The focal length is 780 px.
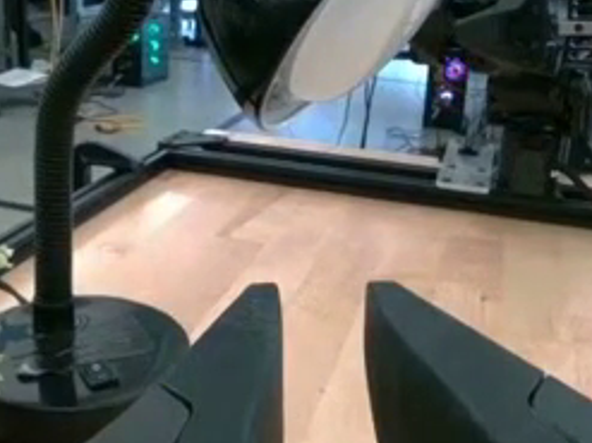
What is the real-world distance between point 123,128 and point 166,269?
11.785 ft

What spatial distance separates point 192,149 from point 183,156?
0.059 ft

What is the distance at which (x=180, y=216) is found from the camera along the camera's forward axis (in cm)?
68.8

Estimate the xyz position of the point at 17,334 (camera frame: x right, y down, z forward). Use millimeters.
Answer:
(-153, 62, 421)

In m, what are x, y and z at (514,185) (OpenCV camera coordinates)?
(0.205, -0.035, 0.750)

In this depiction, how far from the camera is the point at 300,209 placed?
0.729 meters

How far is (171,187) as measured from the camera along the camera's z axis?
2.485 feet

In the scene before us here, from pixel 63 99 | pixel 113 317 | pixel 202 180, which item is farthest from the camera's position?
pixel 202 180

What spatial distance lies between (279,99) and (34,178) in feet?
0.569

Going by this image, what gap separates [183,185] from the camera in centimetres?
76.8

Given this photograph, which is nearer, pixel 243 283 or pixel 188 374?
pixel 188 374

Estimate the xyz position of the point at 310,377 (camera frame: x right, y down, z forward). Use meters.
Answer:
(0.007, 0.090, 0.458)

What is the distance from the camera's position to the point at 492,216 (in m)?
0.740

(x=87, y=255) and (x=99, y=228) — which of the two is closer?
(x=87, y=255)

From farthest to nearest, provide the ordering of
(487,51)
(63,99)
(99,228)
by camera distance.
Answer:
(99,228)
(487,51)
(63,99)

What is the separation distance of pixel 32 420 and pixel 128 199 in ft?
1.235

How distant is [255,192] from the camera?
30.14 inches

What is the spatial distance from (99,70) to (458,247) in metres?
0.380

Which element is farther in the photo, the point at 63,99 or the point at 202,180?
the point at 202,180

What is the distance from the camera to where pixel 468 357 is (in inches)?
3.22

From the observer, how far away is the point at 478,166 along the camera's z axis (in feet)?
2.591

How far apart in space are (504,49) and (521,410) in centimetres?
52.0

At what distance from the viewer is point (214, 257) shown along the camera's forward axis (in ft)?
2.012
